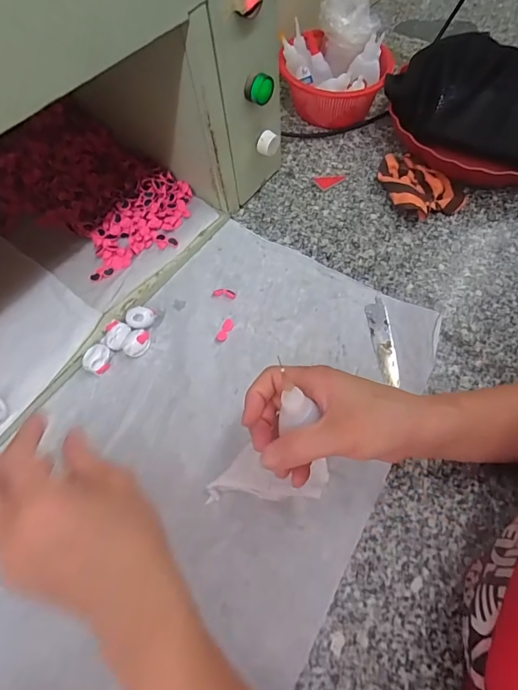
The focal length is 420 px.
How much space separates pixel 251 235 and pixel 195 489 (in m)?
0.263

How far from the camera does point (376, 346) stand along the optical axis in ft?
1.344

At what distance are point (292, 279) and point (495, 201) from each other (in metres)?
0.282

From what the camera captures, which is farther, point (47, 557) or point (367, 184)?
point (367, 184)

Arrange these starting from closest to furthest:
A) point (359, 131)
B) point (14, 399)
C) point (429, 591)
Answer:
point (429, 591), point (14, 399), point (359, 131)

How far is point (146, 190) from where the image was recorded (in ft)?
1.498

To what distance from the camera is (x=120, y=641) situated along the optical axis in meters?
0.252

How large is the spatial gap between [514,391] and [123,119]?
0.481m

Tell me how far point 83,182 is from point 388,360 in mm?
390

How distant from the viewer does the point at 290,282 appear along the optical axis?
44.5 centimetres

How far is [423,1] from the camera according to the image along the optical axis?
2.147ft

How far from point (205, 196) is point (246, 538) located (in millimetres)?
340

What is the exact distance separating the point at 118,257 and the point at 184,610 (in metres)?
0.312

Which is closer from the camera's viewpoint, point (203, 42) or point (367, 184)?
point (203, 42)

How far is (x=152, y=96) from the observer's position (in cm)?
41.7

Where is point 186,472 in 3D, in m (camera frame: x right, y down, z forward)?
(-0.055, 0.099, 0.378)

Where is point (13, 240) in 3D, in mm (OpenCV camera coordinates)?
(-253, -115, 455)

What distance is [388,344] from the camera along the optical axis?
408mm

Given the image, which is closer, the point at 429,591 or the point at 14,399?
the point at 429,591

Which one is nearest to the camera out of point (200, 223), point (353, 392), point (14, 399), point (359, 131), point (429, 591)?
point (353, 392)

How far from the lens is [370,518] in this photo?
35.8 cm

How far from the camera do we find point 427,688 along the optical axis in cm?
31.9

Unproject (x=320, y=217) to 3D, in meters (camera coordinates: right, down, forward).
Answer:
(0.076, -0.156, 0.477)
